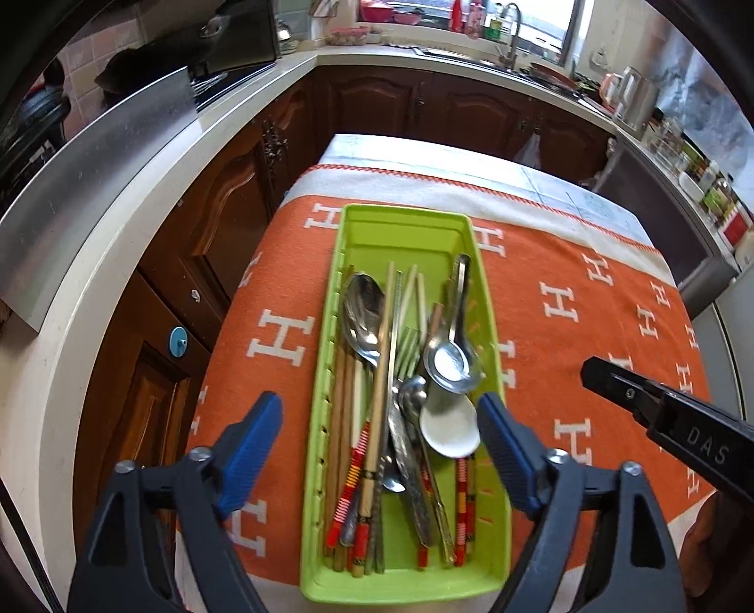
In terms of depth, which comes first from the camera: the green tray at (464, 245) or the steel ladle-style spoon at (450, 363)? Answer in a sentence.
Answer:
The nearer to the camera, of the green tray at (464, 245) and the steel ladle-style spoon at (450, 363), is the steel ladle-style spoon.
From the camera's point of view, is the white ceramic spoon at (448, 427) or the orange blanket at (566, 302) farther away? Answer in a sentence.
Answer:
Between the orange blanket at (566, 302) and the white ceramic spoon at (448, 427), the object deeper in the scene is the orange blanket.
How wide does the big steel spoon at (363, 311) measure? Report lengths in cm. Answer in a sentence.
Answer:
The width of the big steel spoon at (363, 311) is 2.9 cm.
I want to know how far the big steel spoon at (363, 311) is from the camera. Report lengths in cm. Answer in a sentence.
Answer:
The big steel spoon at (363, 311) has a depth from the camera of 21.5 cm.
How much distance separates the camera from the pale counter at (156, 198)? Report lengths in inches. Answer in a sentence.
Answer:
The pale counter at (156, 198) sits 7.7 in from the camera.
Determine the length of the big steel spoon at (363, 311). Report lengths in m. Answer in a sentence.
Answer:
The real-world length of the big steel spoon at (363, 311) comes to approximately 0.062 m.
